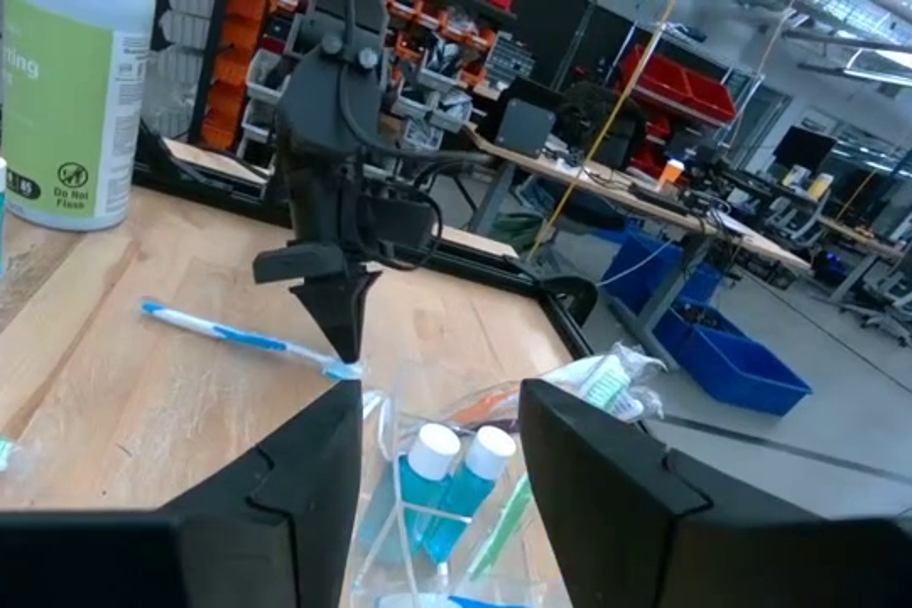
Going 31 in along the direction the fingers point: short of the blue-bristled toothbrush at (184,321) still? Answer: No.
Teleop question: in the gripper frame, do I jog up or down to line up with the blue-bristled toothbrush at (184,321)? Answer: down
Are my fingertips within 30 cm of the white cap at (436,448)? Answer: Yes.
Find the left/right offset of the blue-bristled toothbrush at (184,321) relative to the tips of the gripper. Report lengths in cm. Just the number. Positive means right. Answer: -17.6
